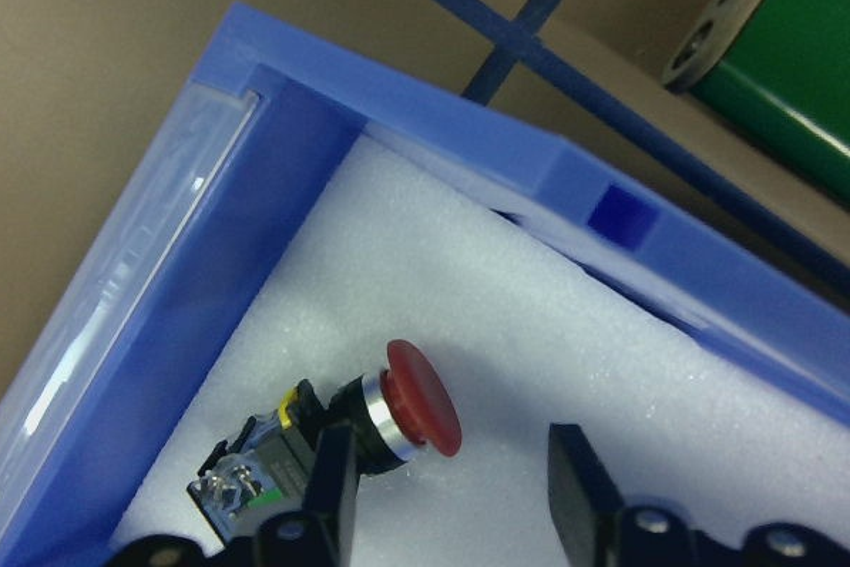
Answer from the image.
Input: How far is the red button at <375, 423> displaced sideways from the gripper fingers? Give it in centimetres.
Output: 2 centimetres to the left
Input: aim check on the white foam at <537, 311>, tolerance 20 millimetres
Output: no
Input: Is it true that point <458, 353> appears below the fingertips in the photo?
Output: no
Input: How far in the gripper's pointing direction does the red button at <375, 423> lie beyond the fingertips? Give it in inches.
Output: about 1 inch
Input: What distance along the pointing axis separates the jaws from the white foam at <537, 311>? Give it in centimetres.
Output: about 7 centimetres
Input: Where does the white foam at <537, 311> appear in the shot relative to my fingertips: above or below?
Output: above
